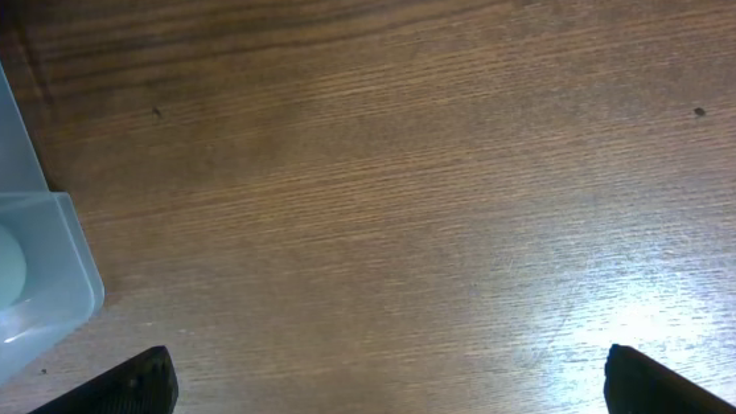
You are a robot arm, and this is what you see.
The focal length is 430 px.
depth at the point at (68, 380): 26.0 cm
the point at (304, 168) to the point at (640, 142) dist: 17.7 cm
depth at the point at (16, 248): 24.9 cm
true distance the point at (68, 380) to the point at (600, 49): 35.4 cm
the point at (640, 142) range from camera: 21.9 cm
